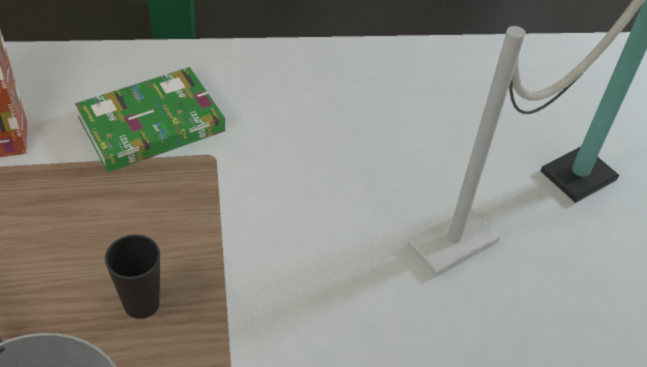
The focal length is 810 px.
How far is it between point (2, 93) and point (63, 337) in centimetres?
40.8

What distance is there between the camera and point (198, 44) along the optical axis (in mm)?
1409

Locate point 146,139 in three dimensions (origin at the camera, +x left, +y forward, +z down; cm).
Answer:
(26.5, 121.2, -6.7)

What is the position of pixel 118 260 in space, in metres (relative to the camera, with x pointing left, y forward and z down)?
(0.256, 1.009, 0.095)

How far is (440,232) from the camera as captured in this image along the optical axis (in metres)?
1.149

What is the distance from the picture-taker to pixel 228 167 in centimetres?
122.4

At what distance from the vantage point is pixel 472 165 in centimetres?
102.2

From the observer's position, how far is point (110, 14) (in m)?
2.528

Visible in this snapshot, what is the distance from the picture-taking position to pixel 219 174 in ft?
3.985

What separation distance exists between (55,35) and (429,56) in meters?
1.447

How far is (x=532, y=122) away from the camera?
4.363ft

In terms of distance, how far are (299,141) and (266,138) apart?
52 mm

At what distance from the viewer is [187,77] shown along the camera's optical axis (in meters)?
1.308

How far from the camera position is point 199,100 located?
1.273m

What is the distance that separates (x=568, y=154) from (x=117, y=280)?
70.9cm

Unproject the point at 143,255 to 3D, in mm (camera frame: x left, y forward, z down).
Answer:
(228, 1022, 91)
